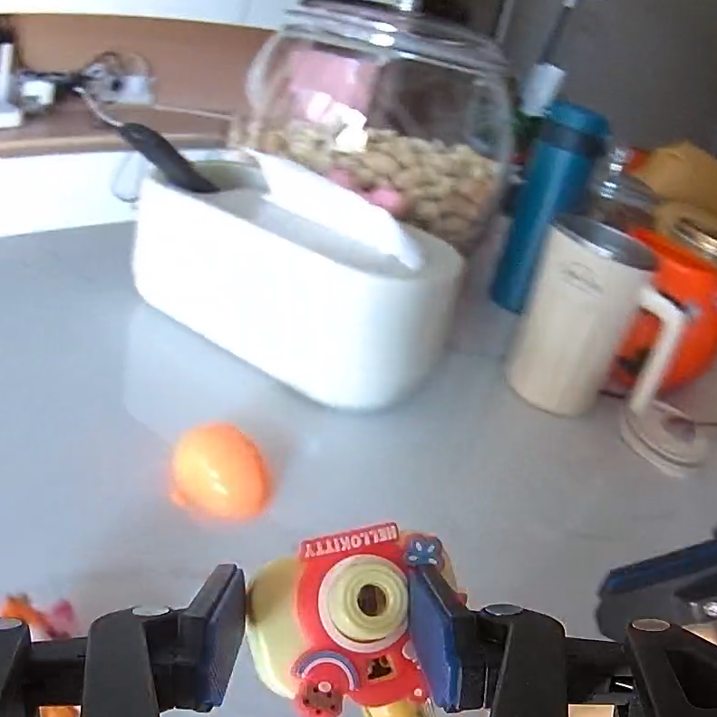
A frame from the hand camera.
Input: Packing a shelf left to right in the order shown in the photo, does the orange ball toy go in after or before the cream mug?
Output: Before
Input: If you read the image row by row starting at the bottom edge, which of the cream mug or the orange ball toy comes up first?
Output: The orange ball toy
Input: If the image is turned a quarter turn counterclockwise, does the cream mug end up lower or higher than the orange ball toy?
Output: Higher
